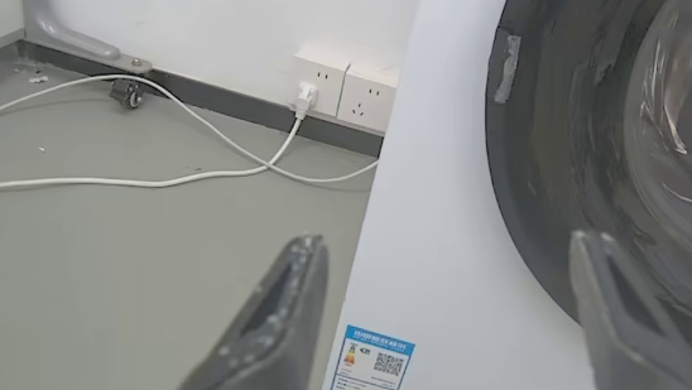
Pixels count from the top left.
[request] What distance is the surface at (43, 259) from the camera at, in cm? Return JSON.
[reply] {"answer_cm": 88.5}
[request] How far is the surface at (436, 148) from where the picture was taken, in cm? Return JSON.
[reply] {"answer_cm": 48.9}
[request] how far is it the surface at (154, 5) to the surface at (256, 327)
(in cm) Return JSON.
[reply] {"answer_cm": 123.9}
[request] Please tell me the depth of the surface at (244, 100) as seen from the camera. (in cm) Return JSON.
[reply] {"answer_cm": 128.4}
